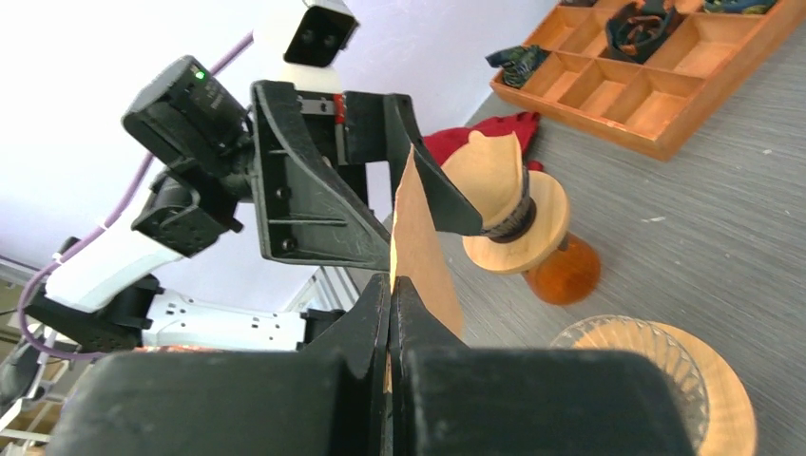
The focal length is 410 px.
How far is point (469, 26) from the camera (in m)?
0.784
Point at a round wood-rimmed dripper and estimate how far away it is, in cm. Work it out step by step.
Pixel: (525, 242)
Endpoints: (464, 247), (566, 195)
Span in pixels = √((566 − 464)² + (247 − 195)²) = 114 px
True span ≈ 11.7 cm
Depth = focal length × true span ÷ span in pixels = 410 × 11.7 ÷ 114 = 42.1 cm
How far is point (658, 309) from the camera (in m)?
0.425
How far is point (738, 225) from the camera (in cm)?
41.2
